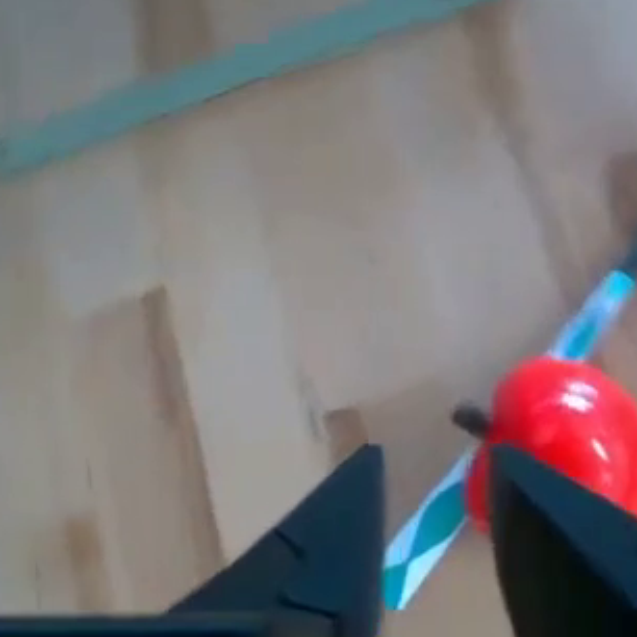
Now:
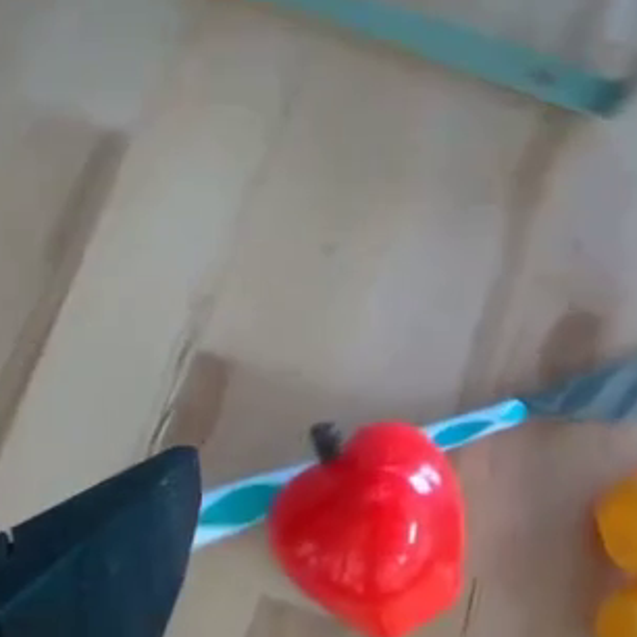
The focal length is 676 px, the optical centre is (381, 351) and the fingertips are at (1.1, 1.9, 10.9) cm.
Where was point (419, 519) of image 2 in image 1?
[597, 433]
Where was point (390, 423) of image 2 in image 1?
[516, 369]
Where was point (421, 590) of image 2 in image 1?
out of view
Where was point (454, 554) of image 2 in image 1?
out of view
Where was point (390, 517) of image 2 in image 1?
[569, 447]
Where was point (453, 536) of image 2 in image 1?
out of view
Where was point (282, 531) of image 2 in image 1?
[489, 516]
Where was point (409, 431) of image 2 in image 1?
[538, 365]
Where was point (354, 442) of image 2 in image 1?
[496, 405]
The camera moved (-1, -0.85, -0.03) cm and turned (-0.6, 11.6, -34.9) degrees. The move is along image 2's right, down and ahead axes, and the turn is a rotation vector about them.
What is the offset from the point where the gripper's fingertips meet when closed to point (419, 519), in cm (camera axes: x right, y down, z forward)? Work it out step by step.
Match in image 1: (597, 433)
Lens distortion: small
Without the rotation = (597, 433) rotated by (0.6, -11.6, 34.9) degrees = (382, 489)
Disparity in x = 382 - 419 = -37 px
Pixels from centre = 382 - 381 = 1 px
Depth = (focal length · move right - pixels from centre · move ahead) / disparity = (676 · (-1) - 1 · (-0.03)) / (-37) = (-676 - (-0.03)) / (-37) = -675.97 / (-37) = 18.3 cm
Right of the camera = (x - centre x) · depth / focal length = (419 - 381) · 18.3 / 676 = 1.0 cm
Down from the camera = (y - centre y) · depth / focal length = (519 - 351) · 18.3 / 676 = 4.5 cm
Offset = (right, down, depth) - fingertips = (1.0, 4.5, 18.3) - (1.1, 1.9, 10.9) = (-0.1, 2.6, 7.4) cm
Between the fingers? no
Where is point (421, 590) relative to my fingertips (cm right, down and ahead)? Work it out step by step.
Match in image 1: out of view, so can't triangulate
Depth ≈ 18.1 cm
Right of the camera = (x - centre x) · depth / focal length = (421 - 381) · 18.1 / 676 = 1.1 cm
Down from the camera = (y - centre y) · depth / focal length = (590 - 351) · 18.1 / 676 = 6.4 cm
Offset = (right, down, depth) - fingertips = (1.1, 6.4, 18.1) - (1.1, 1.9, 10.9) = (0.0, 4.5, 7.2) cm
Between the fingers? no
